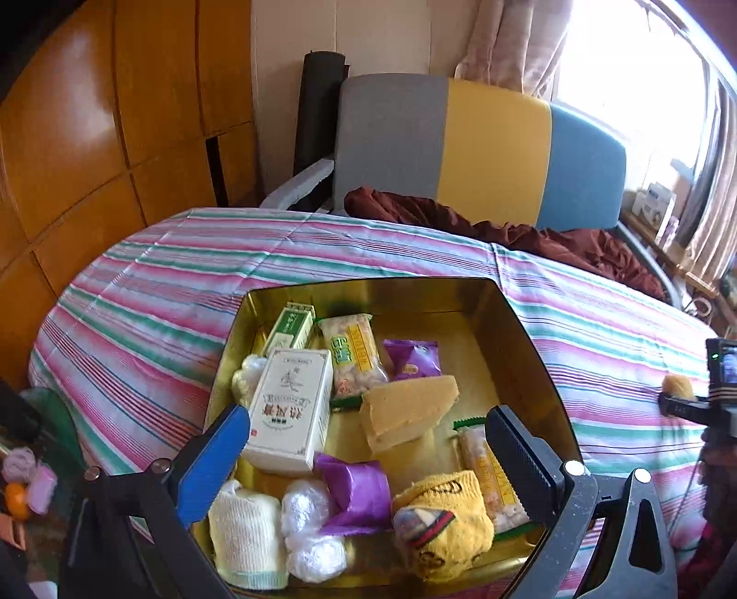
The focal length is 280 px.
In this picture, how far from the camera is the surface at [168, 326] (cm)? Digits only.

31.2

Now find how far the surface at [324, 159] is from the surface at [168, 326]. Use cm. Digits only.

85.4

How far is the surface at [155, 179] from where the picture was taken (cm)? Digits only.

63.2

